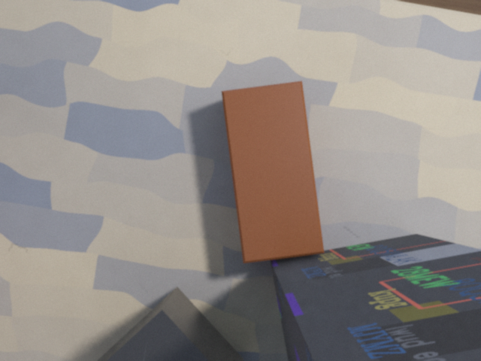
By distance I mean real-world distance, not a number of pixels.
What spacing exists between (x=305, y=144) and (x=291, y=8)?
2.50 inches

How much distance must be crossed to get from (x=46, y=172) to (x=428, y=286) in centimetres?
17.8

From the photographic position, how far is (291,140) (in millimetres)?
263

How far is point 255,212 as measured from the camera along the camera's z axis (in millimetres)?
263

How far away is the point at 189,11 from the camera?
0.949ft

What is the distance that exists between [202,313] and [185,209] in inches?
1.71

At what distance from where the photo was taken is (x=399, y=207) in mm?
288

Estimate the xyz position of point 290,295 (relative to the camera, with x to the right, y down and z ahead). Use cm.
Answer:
(1.4, 3.1, 18.9)

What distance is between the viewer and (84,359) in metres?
0.287

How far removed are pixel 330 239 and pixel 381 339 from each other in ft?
0.542

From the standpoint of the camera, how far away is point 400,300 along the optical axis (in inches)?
6.10

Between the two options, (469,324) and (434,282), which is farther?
(434,282)

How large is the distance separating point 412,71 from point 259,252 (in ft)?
0.330

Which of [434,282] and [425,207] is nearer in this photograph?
[434,282]

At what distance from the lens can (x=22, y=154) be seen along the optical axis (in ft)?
0.946

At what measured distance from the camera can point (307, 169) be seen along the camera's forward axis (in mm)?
263

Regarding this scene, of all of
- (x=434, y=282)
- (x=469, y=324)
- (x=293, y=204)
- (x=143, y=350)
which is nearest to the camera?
(x=469, y=324)

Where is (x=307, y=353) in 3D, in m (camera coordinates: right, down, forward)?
(0.013, 0.033, 0.132)

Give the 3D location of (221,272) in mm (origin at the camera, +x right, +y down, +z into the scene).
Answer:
(-8, 38, 288)

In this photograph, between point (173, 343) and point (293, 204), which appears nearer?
point (173, 343)

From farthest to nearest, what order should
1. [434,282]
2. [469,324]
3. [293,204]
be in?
[293,204] > [434,282] > [469,324]

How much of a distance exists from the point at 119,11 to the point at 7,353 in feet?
0.490

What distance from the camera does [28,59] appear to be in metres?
0.289
